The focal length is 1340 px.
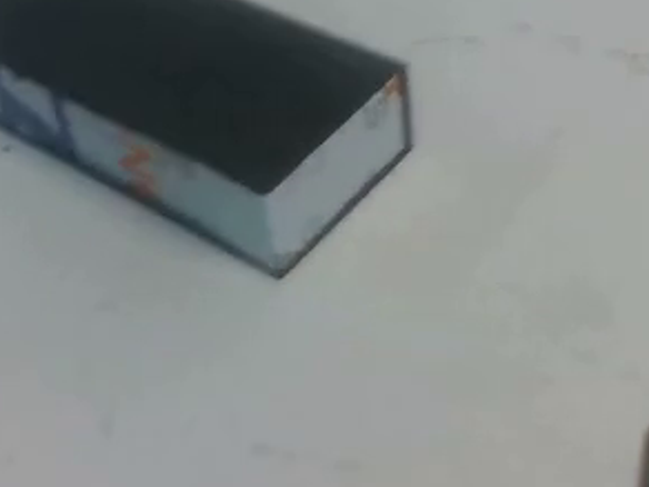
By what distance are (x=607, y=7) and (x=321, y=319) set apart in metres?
0.17

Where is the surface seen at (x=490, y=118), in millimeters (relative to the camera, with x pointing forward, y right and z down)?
(464, 56, -42)

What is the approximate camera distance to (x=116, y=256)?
441mm

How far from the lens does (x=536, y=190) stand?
438mm

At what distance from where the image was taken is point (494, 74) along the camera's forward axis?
0.48 metres

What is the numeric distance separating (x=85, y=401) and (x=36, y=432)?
1.7cm

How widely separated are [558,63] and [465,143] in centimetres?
5.0

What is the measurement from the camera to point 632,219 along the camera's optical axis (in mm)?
425

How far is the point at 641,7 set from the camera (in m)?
0.49

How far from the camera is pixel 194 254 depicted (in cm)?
43.7

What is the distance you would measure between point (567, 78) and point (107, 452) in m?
0.21

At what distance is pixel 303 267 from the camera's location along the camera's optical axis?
427mm

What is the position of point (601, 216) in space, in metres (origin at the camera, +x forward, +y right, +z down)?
(0.427, 0.085, -0.008)

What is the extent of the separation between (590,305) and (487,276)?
32 mm

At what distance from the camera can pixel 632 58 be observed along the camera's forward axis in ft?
1.56

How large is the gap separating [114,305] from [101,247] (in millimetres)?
27

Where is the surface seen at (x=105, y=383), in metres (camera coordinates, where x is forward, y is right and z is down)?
(0.405, -0.066, 0.043)

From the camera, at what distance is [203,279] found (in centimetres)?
42.9
